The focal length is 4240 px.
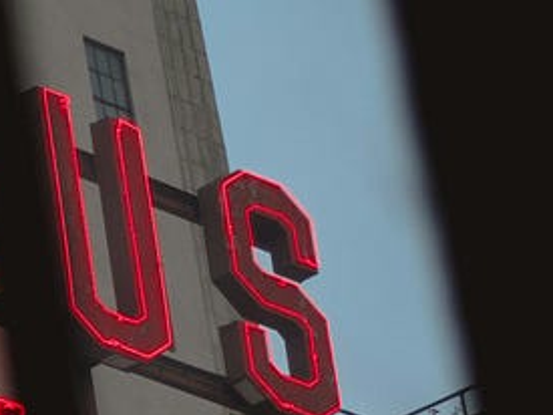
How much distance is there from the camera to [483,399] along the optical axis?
11427mm

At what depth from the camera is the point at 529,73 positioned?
37.6 ft

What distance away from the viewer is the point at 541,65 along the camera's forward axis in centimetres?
1147

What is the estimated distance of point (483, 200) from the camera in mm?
11345

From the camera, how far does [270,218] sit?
26.9m

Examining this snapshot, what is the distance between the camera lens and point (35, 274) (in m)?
24.0
